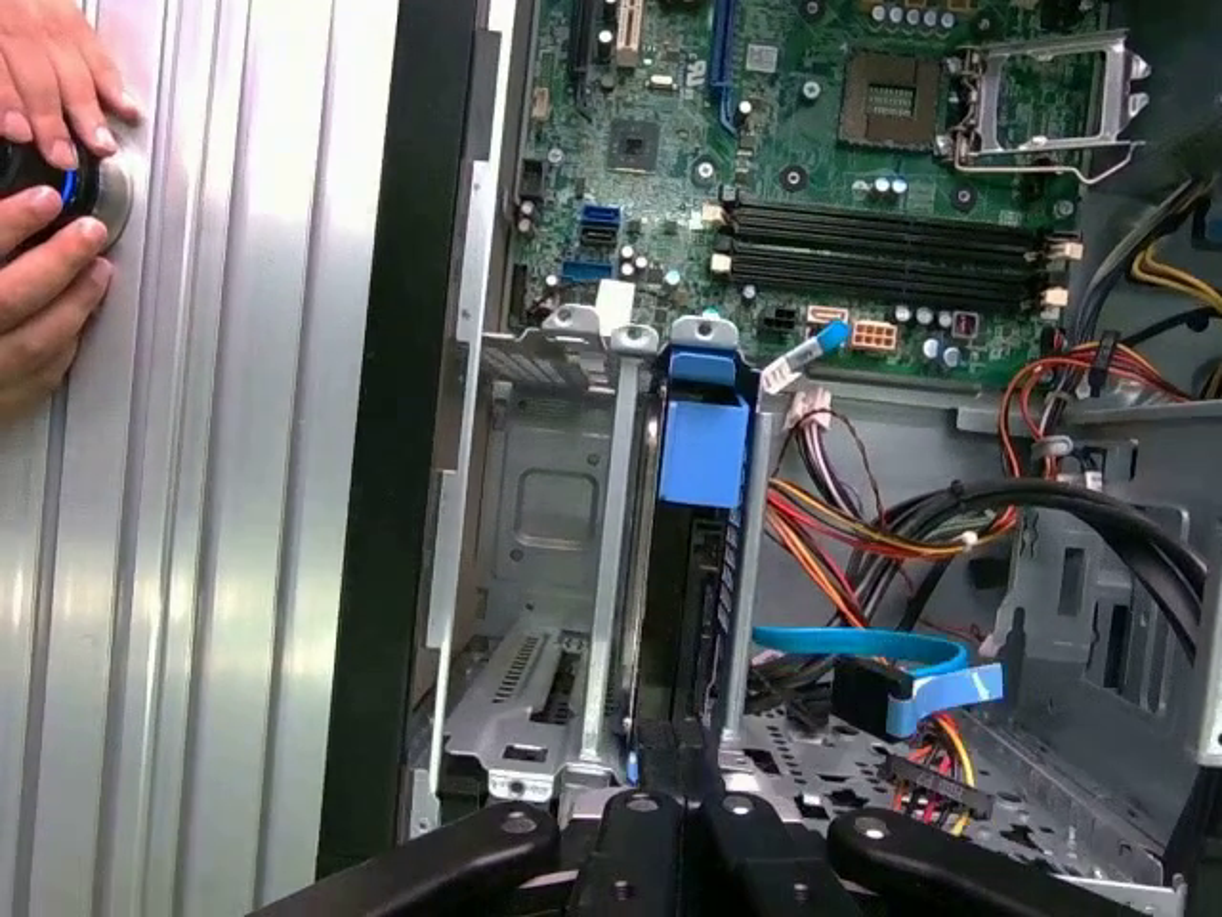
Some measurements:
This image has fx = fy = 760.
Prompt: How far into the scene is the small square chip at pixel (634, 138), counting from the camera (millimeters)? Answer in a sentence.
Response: In this image, the depth of the small square chip at pixel (634, 138) is roughly 329 mm.

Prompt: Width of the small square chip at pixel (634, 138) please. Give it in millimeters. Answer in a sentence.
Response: The breadth of the small square chip at pixel (634, 138) is about 21 mm.

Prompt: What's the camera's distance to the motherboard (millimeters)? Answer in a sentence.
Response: Along the camera's viewing axis, the motherboard is 329 mm out.

